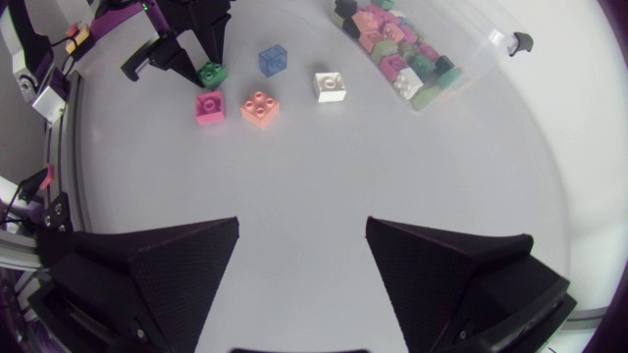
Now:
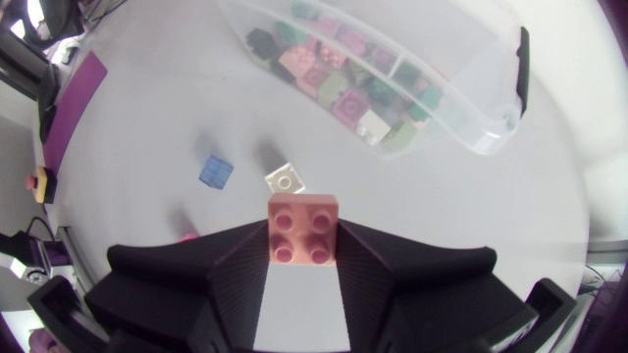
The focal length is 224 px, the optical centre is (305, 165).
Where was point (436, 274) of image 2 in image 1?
on the gripper
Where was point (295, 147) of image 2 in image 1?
[343, 75]
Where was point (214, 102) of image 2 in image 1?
[288, 27]
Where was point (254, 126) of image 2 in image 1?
[315, 51]
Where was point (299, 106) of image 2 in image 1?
[355, 55]
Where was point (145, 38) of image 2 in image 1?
out of view
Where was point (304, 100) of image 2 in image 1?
[360, 53]
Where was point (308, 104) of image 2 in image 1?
[362, 57]
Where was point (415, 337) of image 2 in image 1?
on the gripper
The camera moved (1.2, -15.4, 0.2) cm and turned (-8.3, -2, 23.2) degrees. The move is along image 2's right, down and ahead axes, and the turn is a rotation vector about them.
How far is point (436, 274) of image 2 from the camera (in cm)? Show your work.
In image 1: it moves with the camera, so can't triangulate
Estimated depth ~ 4.0 cm
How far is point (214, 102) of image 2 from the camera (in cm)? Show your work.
In image 1: (288, 27)
Lens distortion: too large to triangulate
Estimated depth ~ 28.1 cm
